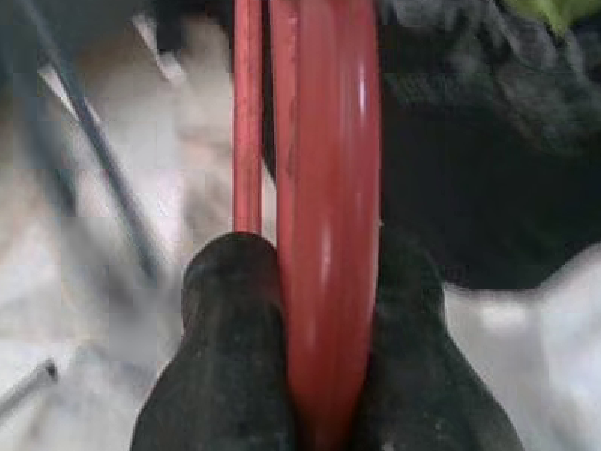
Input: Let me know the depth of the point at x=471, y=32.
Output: 37.2 cm
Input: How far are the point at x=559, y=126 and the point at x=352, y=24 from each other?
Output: 37.4 cm
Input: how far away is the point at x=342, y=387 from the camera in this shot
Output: 6.1 cm
